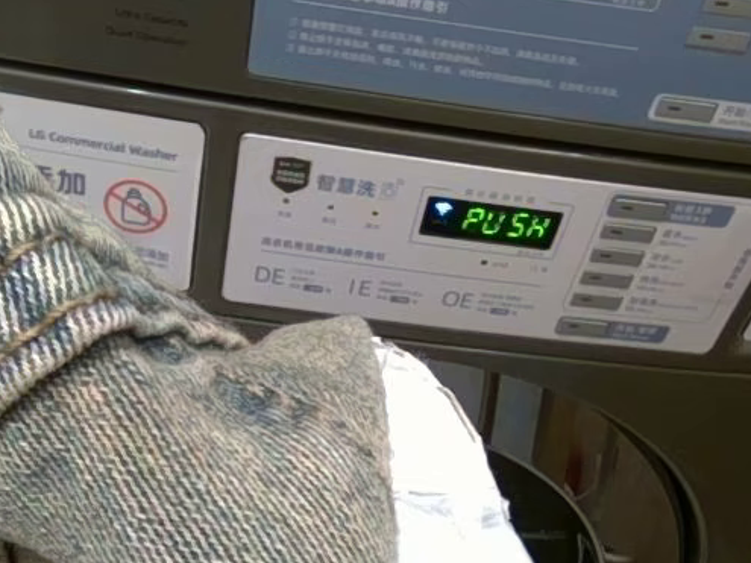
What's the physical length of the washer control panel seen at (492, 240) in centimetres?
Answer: 28.2 cm
